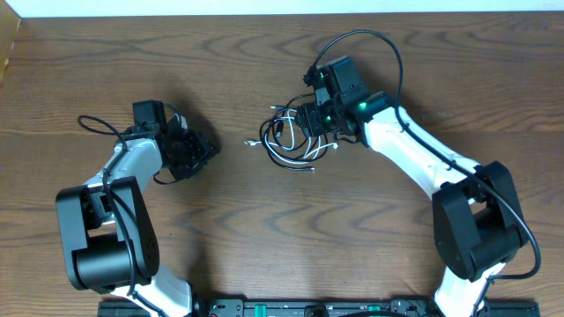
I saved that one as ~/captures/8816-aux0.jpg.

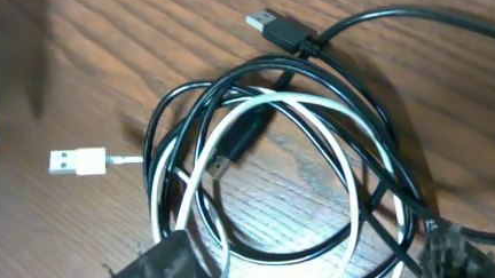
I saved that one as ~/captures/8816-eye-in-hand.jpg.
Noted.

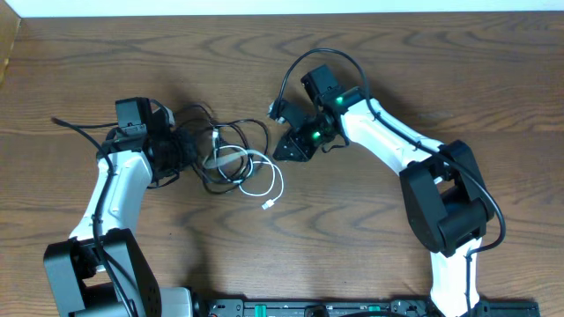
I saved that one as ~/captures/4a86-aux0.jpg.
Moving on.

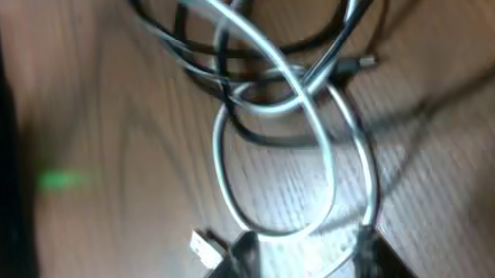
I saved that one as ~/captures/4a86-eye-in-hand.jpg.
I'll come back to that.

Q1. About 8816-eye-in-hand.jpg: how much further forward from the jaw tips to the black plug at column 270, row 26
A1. I'd say 11.8cm.

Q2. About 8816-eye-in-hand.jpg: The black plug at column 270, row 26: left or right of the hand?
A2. Confirmed: left.

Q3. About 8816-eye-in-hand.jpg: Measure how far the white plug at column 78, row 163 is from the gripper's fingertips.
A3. It's 18.3cm.

